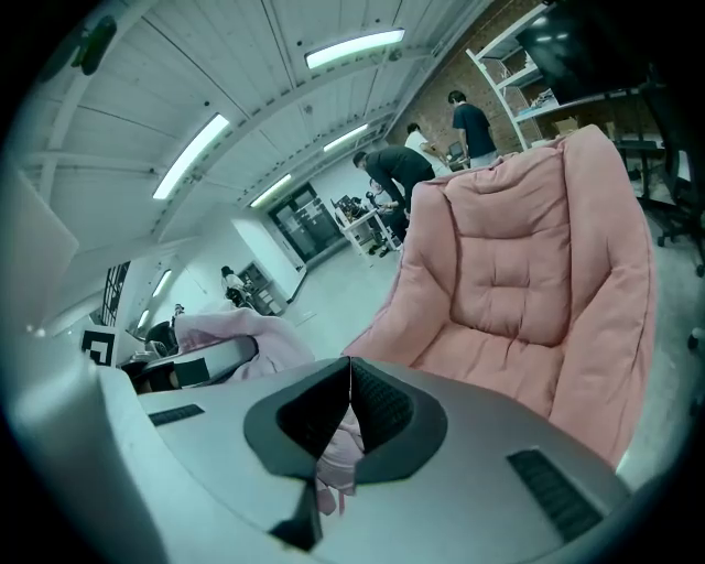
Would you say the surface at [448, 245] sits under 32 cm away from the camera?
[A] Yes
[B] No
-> B
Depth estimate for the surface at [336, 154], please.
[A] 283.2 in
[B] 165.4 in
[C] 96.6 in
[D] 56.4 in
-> B
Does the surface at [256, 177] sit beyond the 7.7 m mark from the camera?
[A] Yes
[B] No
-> B
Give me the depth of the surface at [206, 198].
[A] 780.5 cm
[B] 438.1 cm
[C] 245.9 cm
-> C
